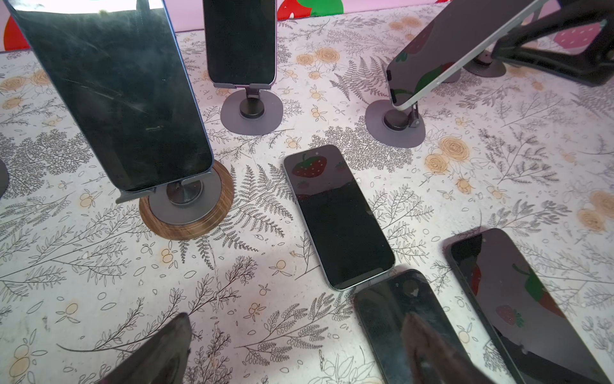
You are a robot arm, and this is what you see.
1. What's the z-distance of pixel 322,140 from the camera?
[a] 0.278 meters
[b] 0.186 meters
[a] 0.278 meters
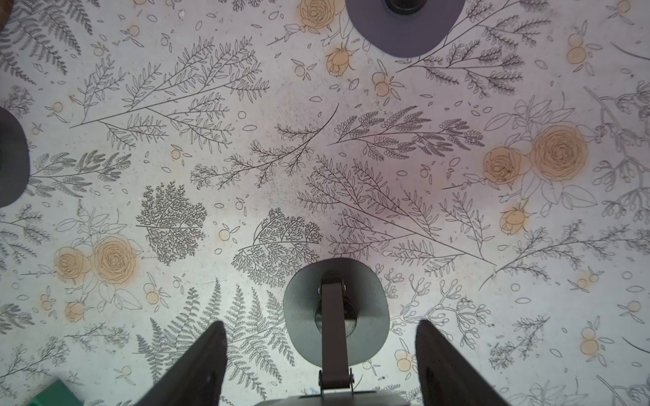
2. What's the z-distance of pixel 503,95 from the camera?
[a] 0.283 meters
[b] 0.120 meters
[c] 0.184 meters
[c] 0.184 meters
